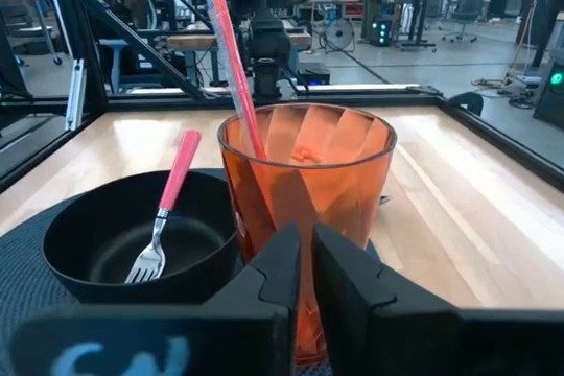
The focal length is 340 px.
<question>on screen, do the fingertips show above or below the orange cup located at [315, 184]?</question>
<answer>Below</answer>
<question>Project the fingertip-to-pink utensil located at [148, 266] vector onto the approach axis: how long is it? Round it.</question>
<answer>16 cm</answer>
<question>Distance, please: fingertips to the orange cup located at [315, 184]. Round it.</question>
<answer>3 cm</answer>
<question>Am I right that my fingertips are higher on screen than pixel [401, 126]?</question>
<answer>No</answer>
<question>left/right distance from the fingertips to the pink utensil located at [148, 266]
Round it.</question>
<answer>Left: 12 cm</answer>
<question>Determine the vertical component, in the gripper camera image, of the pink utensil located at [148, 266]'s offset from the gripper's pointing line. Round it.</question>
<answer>Down: 12 cm</answer>
